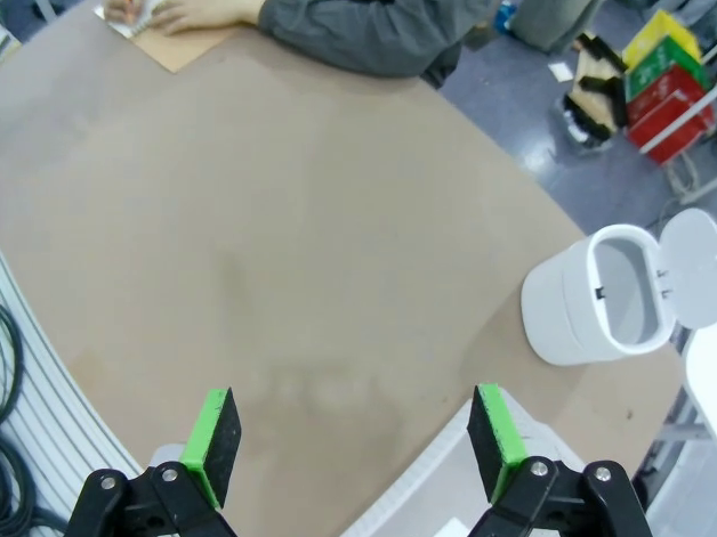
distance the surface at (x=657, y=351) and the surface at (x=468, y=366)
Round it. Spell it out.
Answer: thirty-one centimetres
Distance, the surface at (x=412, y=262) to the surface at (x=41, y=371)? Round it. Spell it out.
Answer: fifty-eight centimetres
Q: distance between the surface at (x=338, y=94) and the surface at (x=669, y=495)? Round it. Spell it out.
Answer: one hundred eighty-one centimetres
